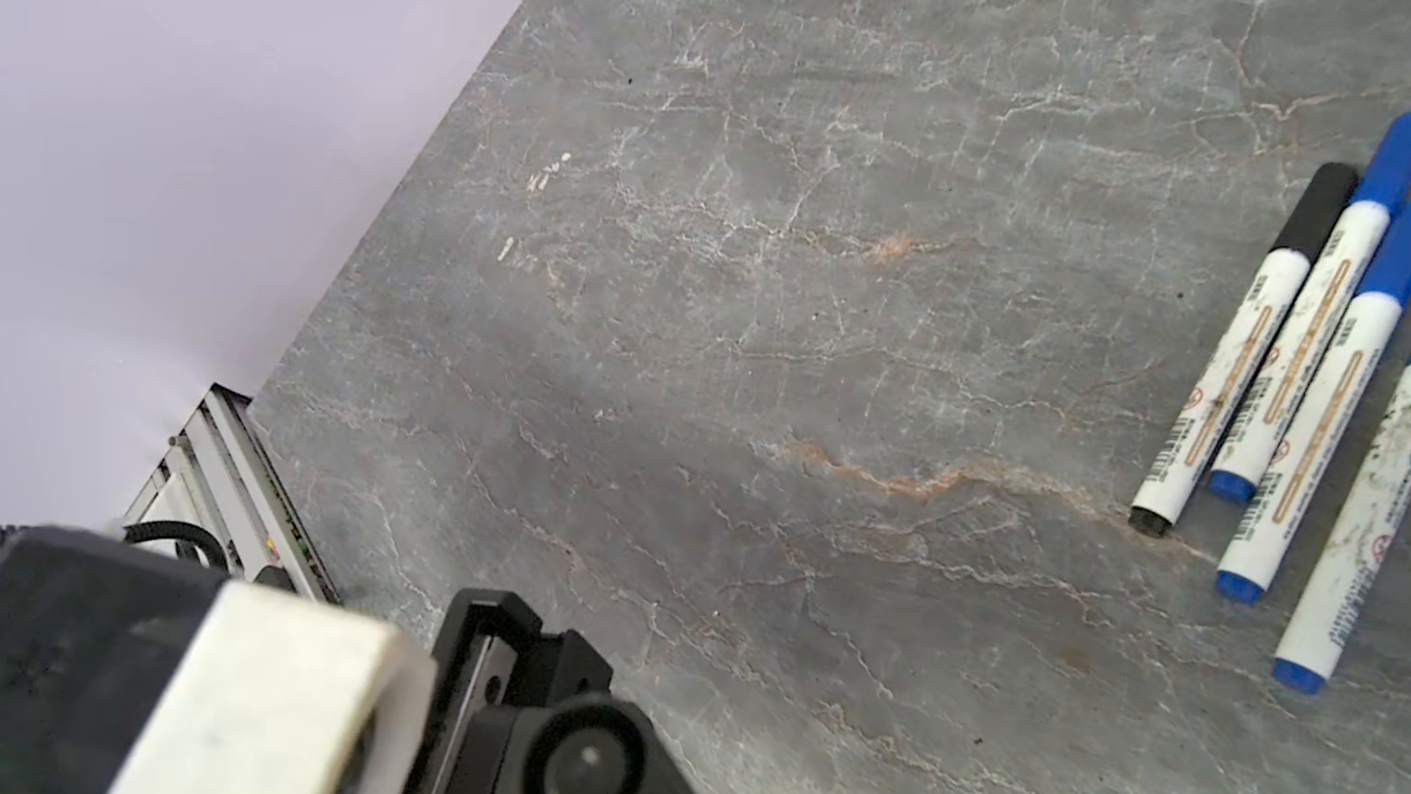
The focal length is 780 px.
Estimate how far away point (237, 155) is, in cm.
57.8
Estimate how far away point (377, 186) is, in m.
0.645
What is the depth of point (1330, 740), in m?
0.234
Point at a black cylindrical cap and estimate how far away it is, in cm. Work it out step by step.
Pixel: (1329, 188)
Opposite edges: (1294, 251), (1344, 163)
Size in the image = sqrt((1344 - 1294)^2 + (251 - 163)^2) = 101 px
True size: about 3.4 cm
Depth = focal length * true size / size in the image = 780 * 3.4 / 101 = 26.3 cm
